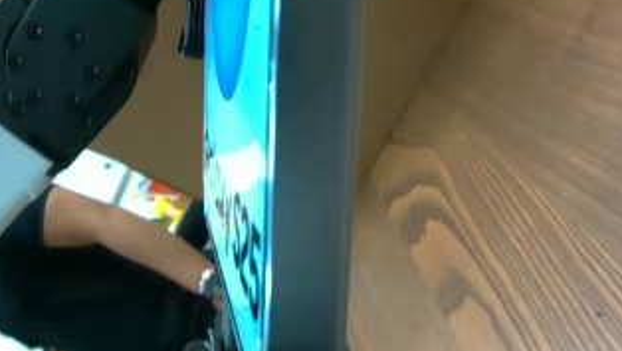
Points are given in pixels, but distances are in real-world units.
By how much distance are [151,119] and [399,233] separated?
36.1 centimetres

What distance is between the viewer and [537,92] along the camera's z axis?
2.077 feet

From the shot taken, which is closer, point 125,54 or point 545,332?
point 125,54

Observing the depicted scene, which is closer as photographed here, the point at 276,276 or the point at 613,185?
the point at 276,276

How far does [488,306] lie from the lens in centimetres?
58.6

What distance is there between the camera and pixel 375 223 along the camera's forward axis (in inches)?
33.54

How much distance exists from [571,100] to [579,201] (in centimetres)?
10.3

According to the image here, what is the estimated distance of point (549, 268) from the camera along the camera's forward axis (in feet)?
1.750

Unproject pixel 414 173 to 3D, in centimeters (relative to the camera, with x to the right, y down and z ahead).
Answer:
(12.4, -0.4, 80.5)

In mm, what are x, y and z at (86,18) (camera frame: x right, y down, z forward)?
(-81, -56, 220)

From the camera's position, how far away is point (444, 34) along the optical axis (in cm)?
87.0

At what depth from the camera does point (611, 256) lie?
0.482 metres

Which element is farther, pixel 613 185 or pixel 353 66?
pixel 613 185

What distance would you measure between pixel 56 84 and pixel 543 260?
431 mm

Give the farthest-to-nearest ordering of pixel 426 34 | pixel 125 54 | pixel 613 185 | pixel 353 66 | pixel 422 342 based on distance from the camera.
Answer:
pixel 426 34
pixel 422 342
pixel 613 185
pixel 125 54
pixel 353 66

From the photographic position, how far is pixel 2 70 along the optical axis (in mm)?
224

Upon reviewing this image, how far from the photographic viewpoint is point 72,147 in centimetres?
24.2

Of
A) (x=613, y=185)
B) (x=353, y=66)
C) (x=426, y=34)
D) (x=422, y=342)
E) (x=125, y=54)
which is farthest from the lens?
(x=426, y=34)

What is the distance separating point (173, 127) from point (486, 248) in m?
0.454

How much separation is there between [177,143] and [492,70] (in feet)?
1.389

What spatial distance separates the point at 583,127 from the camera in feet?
1.825

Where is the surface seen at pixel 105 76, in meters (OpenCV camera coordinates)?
(-0.076, -0.037, 0.231)

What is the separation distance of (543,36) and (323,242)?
66.3 cm
